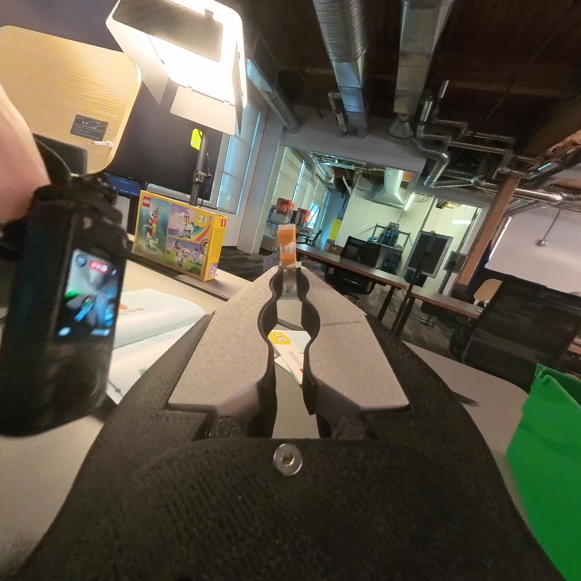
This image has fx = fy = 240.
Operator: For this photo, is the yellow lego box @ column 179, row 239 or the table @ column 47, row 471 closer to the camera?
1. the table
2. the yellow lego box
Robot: 1
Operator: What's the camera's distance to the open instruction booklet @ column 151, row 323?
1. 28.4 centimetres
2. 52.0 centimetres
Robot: 1
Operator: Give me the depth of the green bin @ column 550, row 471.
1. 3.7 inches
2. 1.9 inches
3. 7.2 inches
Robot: 3
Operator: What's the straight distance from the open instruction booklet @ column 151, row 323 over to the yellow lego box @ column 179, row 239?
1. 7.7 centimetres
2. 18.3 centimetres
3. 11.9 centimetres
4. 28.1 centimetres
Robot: 4
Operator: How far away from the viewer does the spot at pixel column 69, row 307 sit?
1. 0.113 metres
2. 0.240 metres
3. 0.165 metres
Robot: 1
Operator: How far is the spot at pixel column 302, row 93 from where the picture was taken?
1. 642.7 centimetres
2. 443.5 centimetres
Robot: 2
